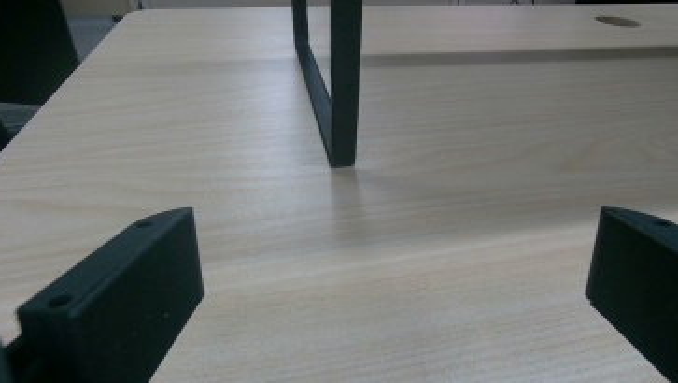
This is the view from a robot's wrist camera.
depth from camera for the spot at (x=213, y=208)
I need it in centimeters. 21.8 cm
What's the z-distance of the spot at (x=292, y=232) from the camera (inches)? 8.0 in
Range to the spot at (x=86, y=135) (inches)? 10.8 in
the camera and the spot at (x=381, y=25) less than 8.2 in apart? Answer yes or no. no
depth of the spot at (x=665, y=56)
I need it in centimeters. 43.2 cm
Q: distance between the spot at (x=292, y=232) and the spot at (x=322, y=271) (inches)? 1.2 in
